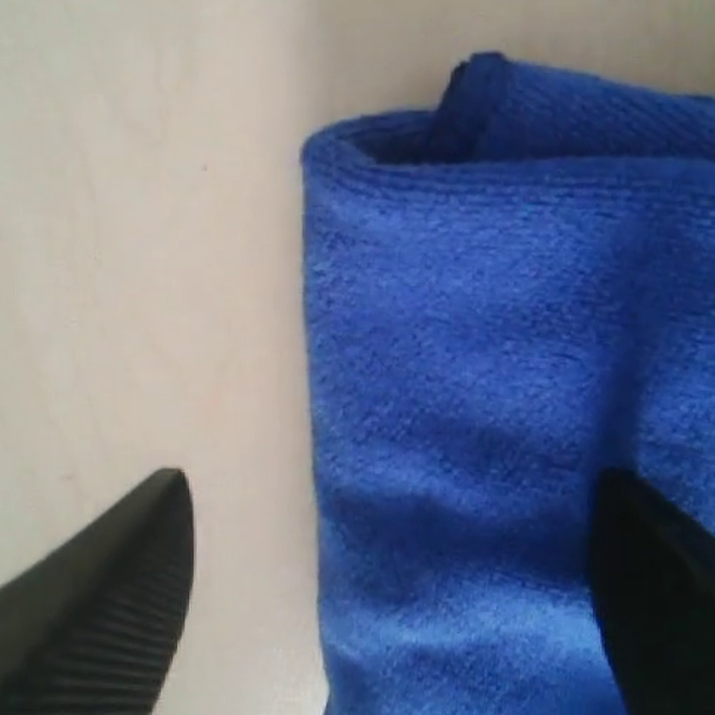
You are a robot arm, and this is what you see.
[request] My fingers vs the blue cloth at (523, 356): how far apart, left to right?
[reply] Probably 20 millimetres right.
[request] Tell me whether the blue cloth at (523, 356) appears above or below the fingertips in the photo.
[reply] The blue cloth at (523, 356) appears above the fingertips in the photo.
